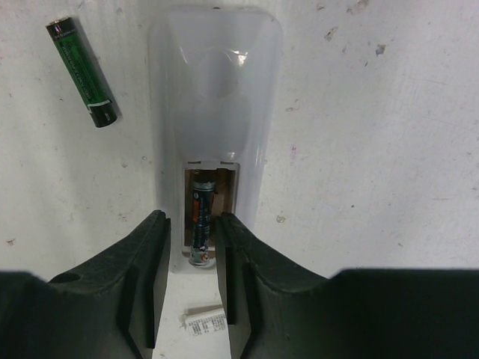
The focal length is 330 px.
From the wrist camera's view, which side of the dark green slim cylinder located at (x=62, y=30) faces away from the gripper: right or left?
Answer: left
In a y-up frame laid over the photo, is the y component of the offset vector from the dark green slim cylinder located at (x=62, y=30) toward the small white barcoded tag located at (x=203, y=323) negative or positive?
Answer: negative
If the small white barcoded tag located at (x=203, y=323) slides left in the image, does the sideways gap between it and the dark green slim cylinder located at (x=62, y=30) get smaller?
Answer: yes
Suppose the image is rotated 180 degrees. Which of the small white barcoded tag located at (x=203, y=323) or the dark green slim cylinder located at (x=62, y=30) would end up nearer the bottom edge?
Answer: the dark green slim cylinder
Would the small white barcoded tag located at (x=203, y=323) take up less of the picture if it were relocated to the dark green slim cylinder located at (x=62, y=30)'s position?
Answer: no
